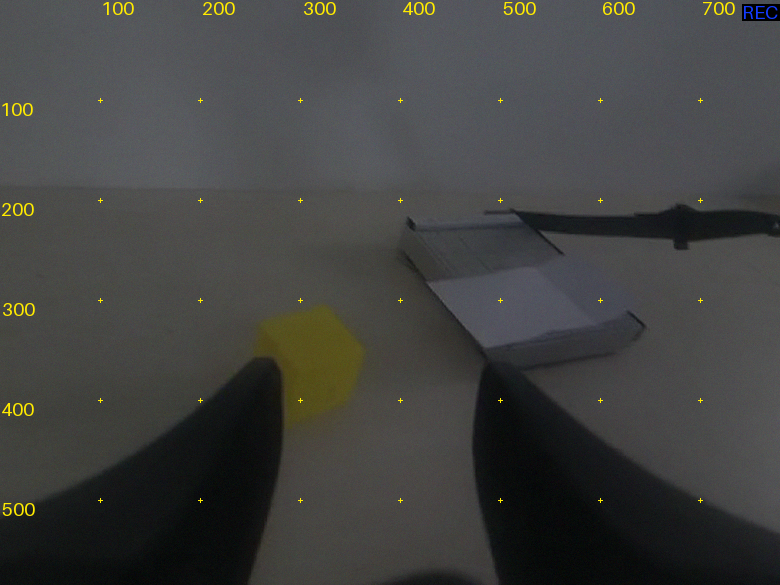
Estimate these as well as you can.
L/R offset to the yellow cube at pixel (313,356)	left 5 centimetres
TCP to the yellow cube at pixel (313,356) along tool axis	28 centimetres
